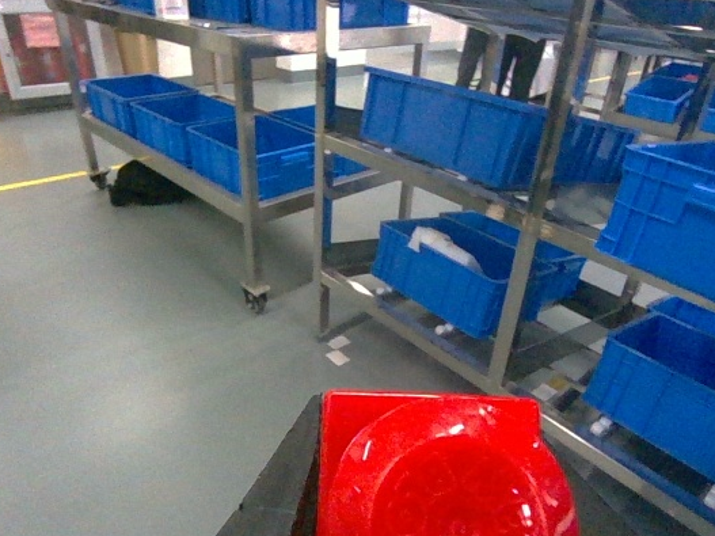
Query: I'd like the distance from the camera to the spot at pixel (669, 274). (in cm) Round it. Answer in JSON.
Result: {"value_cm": 78}
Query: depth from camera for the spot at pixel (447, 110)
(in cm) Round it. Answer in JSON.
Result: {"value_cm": 120}
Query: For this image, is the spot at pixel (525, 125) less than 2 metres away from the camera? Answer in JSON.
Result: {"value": true}
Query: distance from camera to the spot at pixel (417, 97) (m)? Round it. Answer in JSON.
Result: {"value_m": 1.25}
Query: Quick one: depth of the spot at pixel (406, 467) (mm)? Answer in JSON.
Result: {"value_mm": 64}
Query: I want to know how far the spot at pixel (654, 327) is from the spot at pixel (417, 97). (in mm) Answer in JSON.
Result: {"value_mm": 802}
